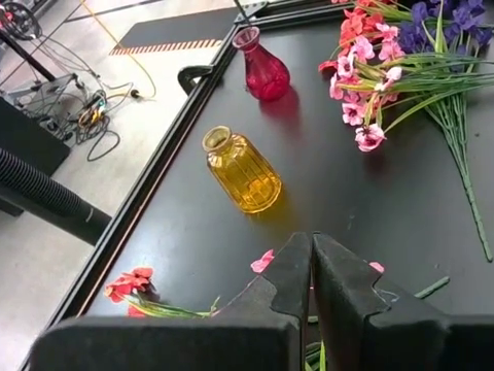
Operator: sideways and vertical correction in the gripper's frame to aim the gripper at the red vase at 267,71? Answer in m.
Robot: Left by 0.031 meters, up by 0.050 meters
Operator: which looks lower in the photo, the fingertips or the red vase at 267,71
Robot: The fingertips
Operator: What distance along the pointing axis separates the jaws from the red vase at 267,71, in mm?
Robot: 422 millimeters
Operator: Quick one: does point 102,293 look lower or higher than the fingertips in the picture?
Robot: Lower
